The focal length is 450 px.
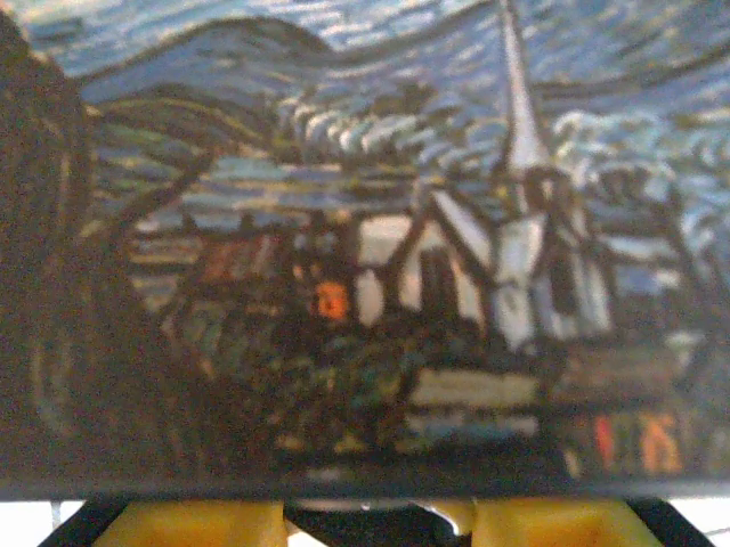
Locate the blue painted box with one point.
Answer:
(365, 252)

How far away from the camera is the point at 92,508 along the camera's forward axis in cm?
6.0
